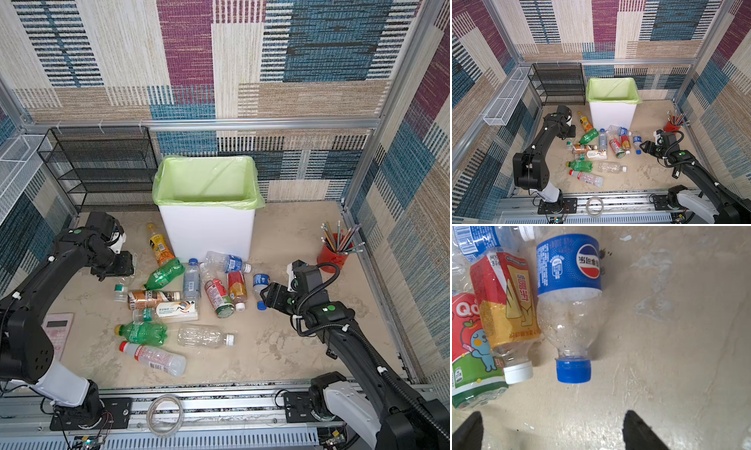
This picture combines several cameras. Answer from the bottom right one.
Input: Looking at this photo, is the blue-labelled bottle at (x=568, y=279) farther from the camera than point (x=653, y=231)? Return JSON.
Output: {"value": false}
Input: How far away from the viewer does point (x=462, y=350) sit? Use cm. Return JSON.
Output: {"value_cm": 18.6}
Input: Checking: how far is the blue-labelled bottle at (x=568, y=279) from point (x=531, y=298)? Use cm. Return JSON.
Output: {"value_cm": 7.5}
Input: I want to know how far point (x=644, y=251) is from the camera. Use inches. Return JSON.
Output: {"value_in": 7.2}
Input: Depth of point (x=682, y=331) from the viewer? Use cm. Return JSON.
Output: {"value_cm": 18.0}
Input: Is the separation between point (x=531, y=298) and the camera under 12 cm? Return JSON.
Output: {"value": false}
